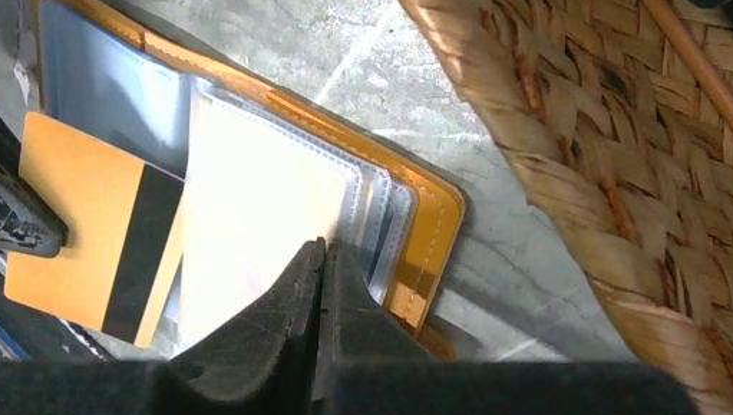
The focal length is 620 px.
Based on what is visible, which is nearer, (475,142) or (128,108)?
(475,142)

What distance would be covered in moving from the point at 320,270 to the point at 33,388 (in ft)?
0.30

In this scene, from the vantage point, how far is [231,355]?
0.08 meters

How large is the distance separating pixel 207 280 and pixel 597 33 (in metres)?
0.14

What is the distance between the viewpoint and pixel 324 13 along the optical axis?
14.0cm

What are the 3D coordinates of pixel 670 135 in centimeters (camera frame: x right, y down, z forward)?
(4.2, -1.0, 8.7)

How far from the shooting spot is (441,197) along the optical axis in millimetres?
140

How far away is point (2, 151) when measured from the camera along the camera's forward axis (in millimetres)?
178

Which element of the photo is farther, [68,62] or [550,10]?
[68,62]

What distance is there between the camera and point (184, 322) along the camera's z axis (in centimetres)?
20.2

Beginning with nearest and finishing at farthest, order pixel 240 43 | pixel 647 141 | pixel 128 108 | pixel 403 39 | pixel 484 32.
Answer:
1. pixel 484 32
2. pixel 647 141
3. pixel 403 39
4. pixel 240 43
5. pixel 128 108

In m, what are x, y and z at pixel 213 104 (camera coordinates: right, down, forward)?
(-0.041, -0.027, 0.163)

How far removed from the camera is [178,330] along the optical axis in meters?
0.21

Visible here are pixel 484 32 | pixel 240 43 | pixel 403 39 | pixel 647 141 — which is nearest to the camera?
pixel 484 32

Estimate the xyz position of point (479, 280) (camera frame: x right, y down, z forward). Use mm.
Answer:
(26, 17, 146)

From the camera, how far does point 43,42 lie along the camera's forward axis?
192 mm

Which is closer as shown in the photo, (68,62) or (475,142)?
(475,142)

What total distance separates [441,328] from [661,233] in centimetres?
9.7

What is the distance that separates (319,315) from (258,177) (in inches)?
2.64

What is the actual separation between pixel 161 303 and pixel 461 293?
0.345 ft

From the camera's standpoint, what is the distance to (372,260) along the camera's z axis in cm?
15.2

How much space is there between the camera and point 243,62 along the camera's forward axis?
160 millimetres
